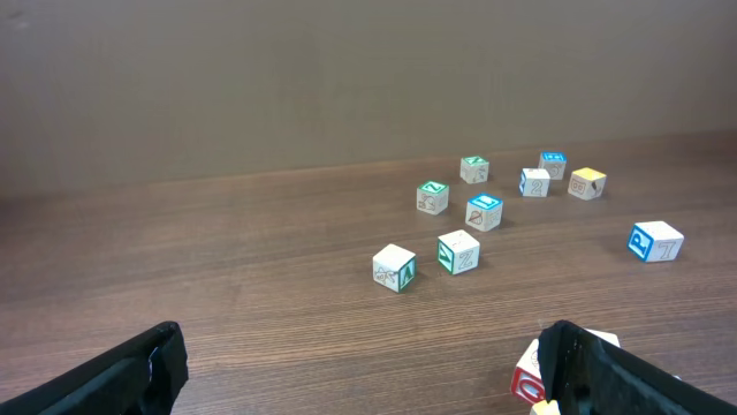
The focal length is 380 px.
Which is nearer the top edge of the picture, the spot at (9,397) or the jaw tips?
the jaw tips
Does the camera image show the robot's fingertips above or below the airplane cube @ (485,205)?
below
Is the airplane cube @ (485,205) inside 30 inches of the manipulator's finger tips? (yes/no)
yes
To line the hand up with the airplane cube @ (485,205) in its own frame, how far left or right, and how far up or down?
right 5.2 inches, down 4.4 inches
